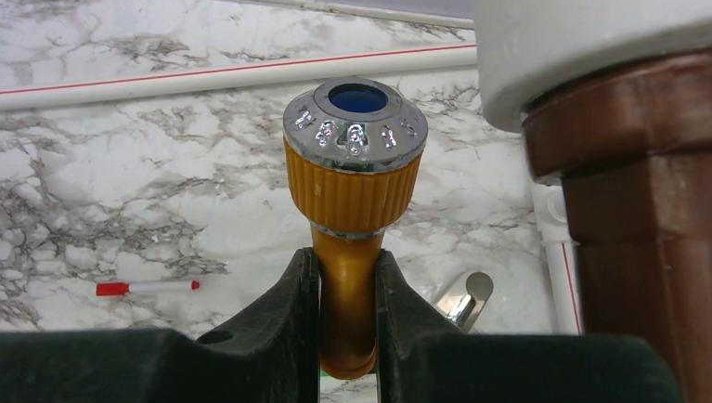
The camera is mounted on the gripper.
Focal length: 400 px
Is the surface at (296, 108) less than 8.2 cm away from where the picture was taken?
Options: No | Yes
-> No
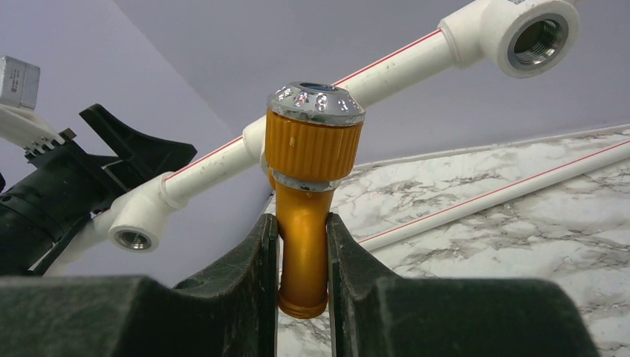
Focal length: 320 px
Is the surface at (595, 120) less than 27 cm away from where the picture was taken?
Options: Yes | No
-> No
